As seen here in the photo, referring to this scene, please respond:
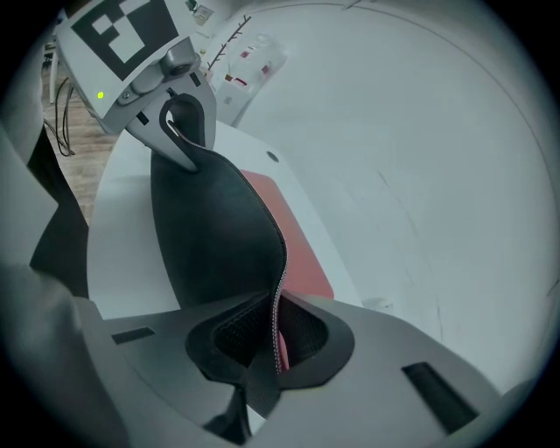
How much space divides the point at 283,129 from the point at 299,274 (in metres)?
0.804

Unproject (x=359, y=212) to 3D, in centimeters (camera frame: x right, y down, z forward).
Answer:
(35.2, -5.3, 52.8)

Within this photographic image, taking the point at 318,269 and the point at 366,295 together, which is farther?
the point at 366,295

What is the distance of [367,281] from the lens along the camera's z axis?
0.526 m

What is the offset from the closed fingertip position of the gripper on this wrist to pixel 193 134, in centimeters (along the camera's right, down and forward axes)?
(-9.7, -16.2, 1.9)

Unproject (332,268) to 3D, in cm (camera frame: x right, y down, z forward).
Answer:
(16.3, 13.6, 37.9)

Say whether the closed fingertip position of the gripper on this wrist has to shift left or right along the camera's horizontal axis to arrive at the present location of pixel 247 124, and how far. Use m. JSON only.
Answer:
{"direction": "left", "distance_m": 0.242}

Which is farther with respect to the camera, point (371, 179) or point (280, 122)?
point (280, 122)

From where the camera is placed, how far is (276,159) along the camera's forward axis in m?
0.516

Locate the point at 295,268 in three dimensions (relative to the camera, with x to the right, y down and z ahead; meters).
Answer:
(0.033, 0.090, 0.259)

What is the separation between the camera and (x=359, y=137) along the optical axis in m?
0.477

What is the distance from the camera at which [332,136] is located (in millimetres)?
546

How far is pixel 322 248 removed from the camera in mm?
396

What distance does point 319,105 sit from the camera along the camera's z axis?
0.546 m

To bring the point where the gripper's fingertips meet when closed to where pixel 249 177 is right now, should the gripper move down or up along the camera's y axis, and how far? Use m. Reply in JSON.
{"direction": "up", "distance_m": 0.169}

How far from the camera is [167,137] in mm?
105

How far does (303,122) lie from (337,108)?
19.7 centimetres

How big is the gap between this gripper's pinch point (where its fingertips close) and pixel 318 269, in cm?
24.3

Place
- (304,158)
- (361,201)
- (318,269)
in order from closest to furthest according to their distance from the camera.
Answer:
(318,269), (361,201), (304,158)

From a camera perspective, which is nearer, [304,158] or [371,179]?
[371,179]

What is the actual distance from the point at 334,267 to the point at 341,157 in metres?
0.481

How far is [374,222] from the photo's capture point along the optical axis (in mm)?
492

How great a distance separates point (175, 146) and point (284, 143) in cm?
71.8

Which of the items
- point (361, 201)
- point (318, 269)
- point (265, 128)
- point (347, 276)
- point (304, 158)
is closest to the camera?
point (318, 269)

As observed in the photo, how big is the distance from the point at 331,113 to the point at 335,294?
30.94 inches

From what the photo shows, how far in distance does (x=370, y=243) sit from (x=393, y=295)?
27.9 centimetres

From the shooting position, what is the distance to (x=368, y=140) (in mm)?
455
